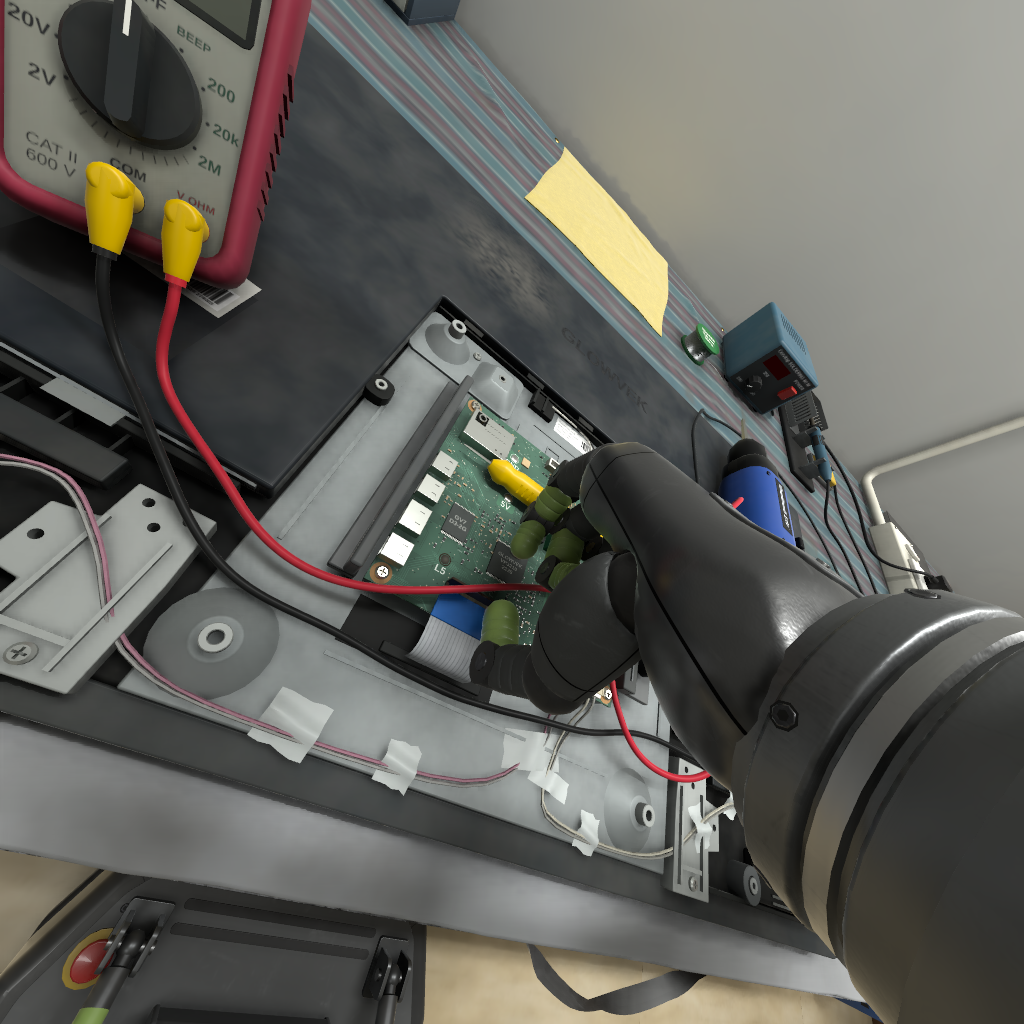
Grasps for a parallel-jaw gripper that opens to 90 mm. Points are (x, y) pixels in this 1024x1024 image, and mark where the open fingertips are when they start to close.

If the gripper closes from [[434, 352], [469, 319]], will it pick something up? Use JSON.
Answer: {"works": true}

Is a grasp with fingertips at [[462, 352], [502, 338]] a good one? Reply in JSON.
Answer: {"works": false, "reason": "slips"}

